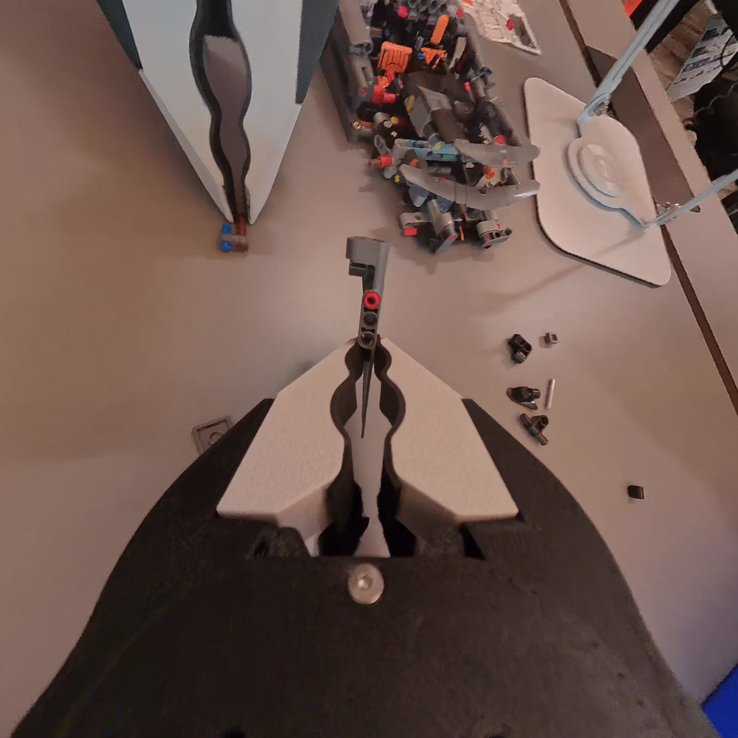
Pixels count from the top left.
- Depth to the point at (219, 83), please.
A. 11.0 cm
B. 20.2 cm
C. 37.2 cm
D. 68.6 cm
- B
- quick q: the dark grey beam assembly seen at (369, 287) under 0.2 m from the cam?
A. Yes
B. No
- A
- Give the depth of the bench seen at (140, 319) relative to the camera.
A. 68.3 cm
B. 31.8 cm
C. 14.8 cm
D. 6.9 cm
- C
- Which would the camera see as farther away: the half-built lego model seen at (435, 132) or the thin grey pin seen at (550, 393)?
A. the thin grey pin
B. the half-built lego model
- A
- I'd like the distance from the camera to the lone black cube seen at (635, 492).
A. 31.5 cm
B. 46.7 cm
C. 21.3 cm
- C
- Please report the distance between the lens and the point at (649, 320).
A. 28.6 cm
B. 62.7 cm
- A
